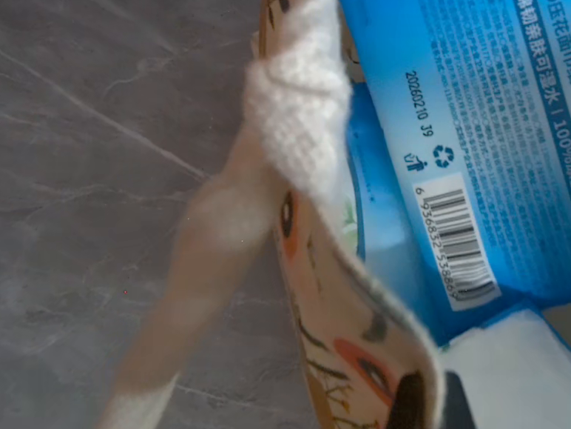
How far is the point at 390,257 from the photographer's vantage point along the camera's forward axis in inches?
7.46

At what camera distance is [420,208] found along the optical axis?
18.1cm

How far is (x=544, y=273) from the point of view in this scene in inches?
6.78

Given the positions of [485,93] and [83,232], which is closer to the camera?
[485,93]

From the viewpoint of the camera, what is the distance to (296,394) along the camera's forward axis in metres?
0.388

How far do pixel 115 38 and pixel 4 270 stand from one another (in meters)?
0.166

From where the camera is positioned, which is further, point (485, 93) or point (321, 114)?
point (485, 93)

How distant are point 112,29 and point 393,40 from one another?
12.66 inches

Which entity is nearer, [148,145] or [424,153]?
[424,153]

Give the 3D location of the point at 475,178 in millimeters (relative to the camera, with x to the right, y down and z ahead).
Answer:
(68, -11, 171)

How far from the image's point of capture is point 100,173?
40.6 cm

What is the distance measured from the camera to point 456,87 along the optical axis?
0.163m

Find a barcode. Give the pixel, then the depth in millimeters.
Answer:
(458, 241), 180 millimeters

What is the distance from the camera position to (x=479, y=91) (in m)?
0.160

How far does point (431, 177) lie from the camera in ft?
0.577

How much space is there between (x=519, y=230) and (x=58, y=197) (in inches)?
12.84

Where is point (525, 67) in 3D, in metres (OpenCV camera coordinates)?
(0.080, -0.046, 0.151)

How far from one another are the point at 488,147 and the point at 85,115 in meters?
0.327
